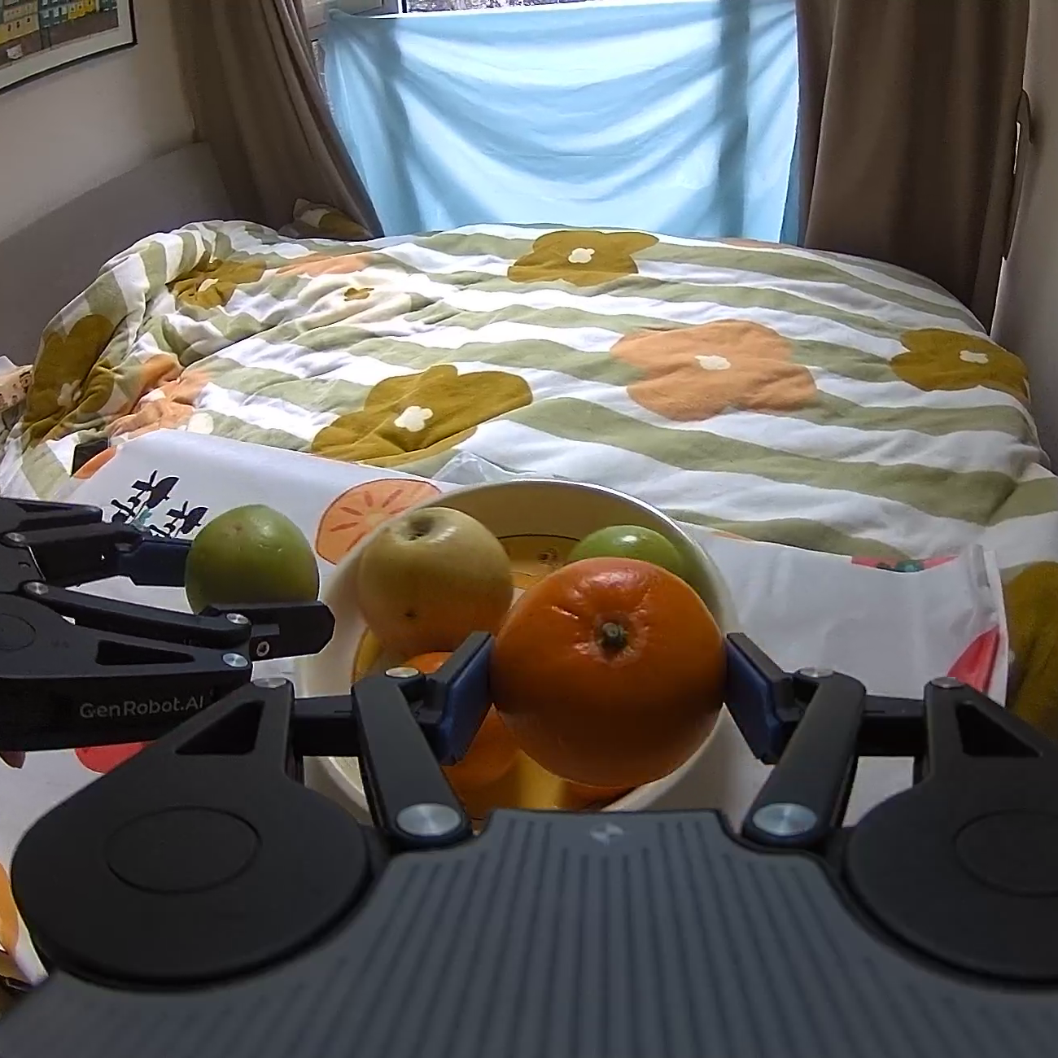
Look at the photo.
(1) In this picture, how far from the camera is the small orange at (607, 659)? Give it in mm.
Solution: 112
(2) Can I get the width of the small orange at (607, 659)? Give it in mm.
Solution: 47
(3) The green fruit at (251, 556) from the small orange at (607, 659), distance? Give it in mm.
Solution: 135
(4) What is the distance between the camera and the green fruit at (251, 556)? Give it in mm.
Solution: 177
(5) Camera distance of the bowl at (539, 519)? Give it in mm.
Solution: 329
